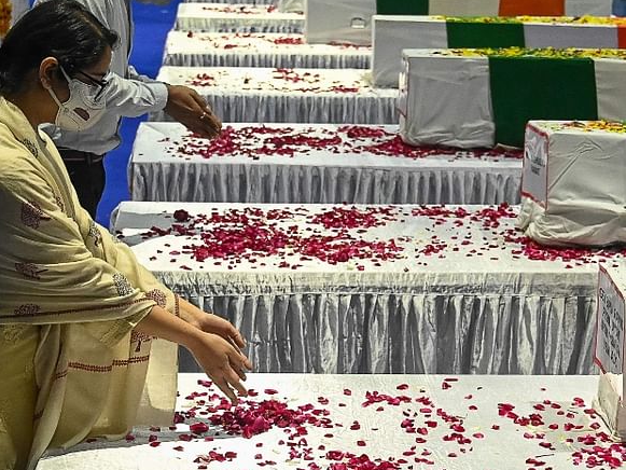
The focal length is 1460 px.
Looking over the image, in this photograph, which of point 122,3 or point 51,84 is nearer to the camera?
point 51,84

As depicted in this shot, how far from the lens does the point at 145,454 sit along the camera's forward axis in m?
2.47

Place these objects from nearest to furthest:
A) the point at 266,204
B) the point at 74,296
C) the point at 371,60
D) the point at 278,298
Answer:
the point at 74,296
the point at 278,298
the point at 266,204
the point at 371,60

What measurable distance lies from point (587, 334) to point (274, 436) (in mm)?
1320

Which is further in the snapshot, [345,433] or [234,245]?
[234,245]

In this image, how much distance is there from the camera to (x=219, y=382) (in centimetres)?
242

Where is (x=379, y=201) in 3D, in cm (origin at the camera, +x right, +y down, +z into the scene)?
(22, -11, 491)

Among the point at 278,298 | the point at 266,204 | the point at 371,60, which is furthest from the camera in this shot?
the point at 371,60

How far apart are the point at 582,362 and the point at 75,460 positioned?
66.4 inches

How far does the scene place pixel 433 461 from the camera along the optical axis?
2477 mm

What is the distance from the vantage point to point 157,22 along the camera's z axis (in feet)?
50.8

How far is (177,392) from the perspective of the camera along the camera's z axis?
8.98 feet

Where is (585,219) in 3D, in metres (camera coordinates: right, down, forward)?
(0.74, -0.04, 3.94)

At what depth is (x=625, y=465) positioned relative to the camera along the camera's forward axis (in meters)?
2.50

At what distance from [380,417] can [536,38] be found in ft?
13.5

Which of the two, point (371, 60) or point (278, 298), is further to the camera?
point (371, 60)

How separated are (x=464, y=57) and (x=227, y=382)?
10.2ft

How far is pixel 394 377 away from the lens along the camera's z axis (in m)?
2.92

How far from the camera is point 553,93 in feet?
17.5

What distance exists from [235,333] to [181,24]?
7.03 meters

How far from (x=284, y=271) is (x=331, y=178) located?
129 cm

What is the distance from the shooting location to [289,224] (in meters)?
4.15

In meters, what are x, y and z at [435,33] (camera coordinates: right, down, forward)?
(0.54, -0.89, 6.50)
